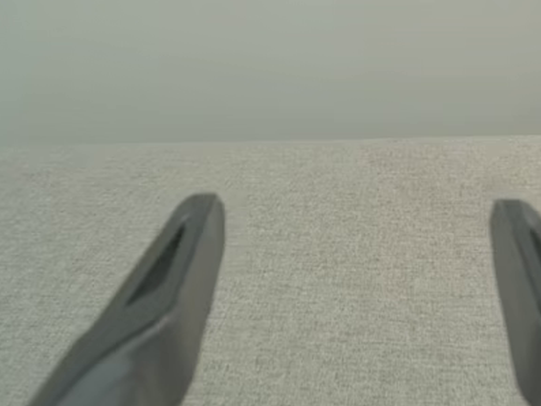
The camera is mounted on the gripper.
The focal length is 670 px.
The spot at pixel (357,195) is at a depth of 420 mm.
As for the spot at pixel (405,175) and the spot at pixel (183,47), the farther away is the spot at pixel (183,47).
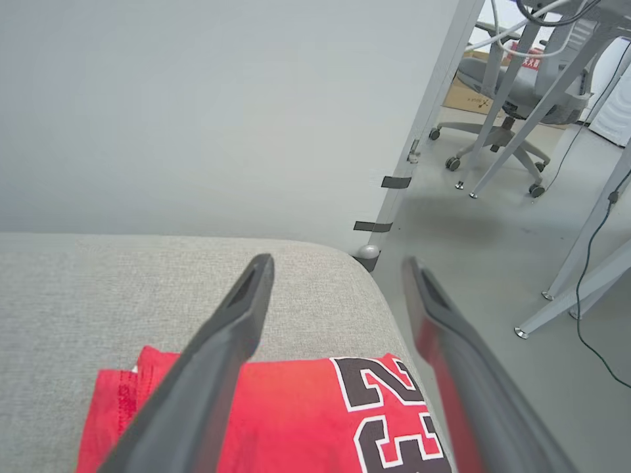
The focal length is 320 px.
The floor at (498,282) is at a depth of 1071 mm.
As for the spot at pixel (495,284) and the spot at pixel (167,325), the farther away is the spot at pixel (495,284).
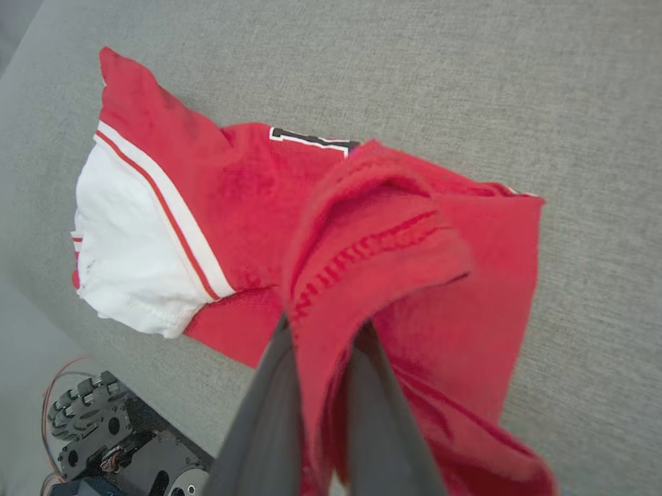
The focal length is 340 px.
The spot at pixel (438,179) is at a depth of 171 mm.
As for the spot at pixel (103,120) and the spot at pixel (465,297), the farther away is the spot at pixel (103,120).
